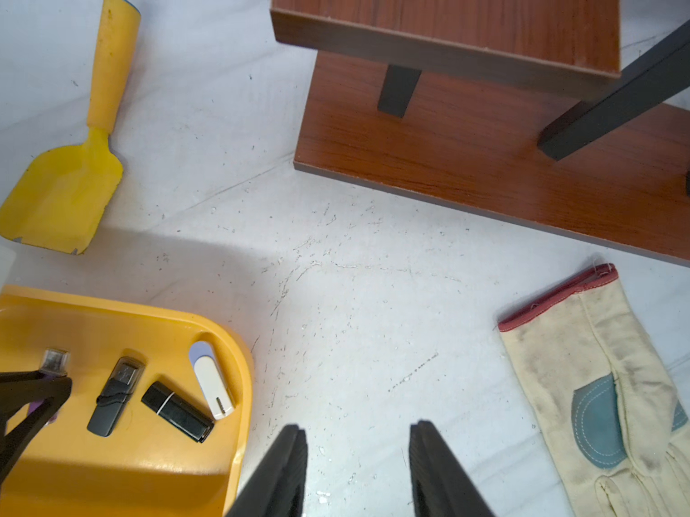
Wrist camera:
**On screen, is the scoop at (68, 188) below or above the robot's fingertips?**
Above.

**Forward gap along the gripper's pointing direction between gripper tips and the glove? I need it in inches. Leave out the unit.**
5.5

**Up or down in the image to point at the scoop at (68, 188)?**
up

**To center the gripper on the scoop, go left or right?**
left

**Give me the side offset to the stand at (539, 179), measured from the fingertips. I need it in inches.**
right: 6.7

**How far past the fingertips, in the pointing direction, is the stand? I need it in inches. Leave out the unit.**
9.0

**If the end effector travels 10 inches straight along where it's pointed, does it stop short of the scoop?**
No.

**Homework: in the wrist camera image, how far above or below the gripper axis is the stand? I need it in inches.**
up: 1.1

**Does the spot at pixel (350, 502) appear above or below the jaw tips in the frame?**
Below.

